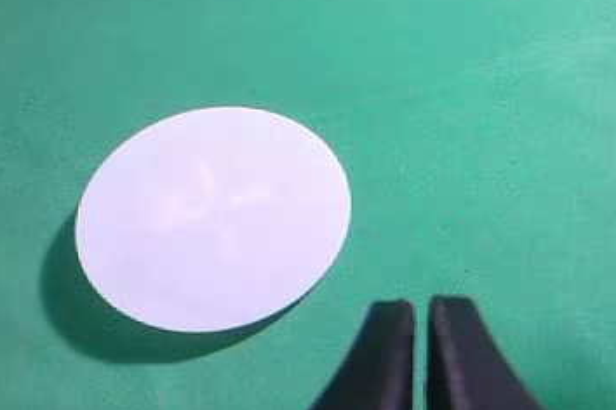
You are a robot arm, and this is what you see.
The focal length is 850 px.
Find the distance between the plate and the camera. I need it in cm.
The camera is 37.8 cm from the plate.
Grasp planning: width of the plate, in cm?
Around 11.9 cm across.
